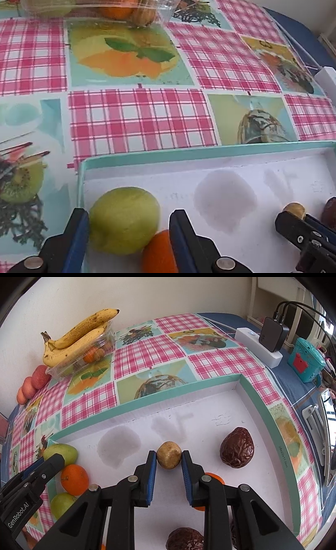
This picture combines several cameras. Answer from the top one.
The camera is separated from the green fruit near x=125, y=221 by 4.9 inches.
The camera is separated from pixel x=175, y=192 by 7.1 inches.
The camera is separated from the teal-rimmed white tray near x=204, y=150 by 7.0 inches.
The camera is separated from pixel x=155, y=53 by 9.7 inches.
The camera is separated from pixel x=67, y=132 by 6.9 inches.
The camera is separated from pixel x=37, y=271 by 2.4 inches.
